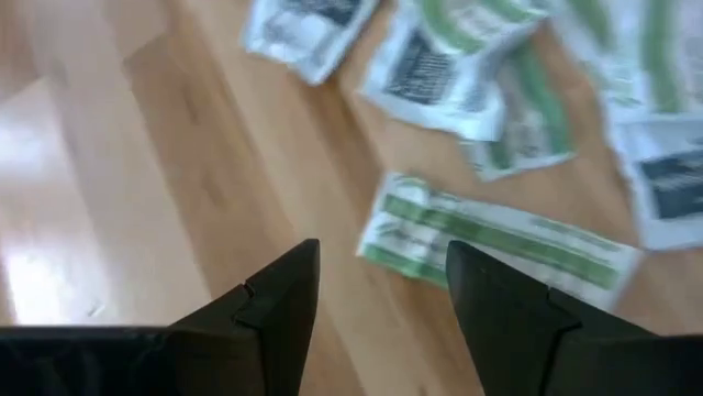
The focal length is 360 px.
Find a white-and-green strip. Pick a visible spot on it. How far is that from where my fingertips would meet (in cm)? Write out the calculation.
Where the fingertips would meet: pixel (386, 263), depth ~ 11.0 cm
White-and-green strip: pixel (494, 233), depth ~ 12.3 cm
Ahead = object depth - fingertip depth = 12.3 - 11.0 = 1.3 cm
Right of the fingertips ~ 3.9 cm
Down from the fingertips ~ -0.8 cm
Distance = sqrt(ahead**2 + right**2 + down**2) = sqrt(1.3**2 + 3.9**2 + (-0.8)**2) = 4.2 cm
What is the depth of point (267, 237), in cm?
14.1
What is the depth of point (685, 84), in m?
0.113
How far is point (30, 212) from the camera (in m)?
0.167
